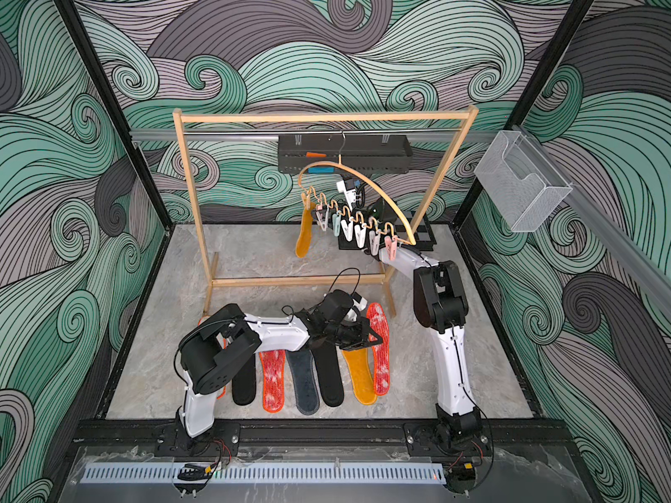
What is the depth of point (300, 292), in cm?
102.6
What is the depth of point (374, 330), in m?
0.820
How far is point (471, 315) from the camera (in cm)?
97.6
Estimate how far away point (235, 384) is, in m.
0.831
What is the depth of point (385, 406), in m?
0.804
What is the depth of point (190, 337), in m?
0.514
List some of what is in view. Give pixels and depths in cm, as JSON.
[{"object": "white slotted cable duct", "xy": [420, 470], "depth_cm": 71.3}]
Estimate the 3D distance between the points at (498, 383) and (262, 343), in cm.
73.1
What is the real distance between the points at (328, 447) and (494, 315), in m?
0.705
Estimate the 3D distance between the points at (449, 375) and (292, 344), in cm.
33.6
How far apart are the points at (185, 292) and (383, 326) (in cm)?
64.9
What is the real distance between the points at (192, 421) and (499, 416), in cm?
75.9
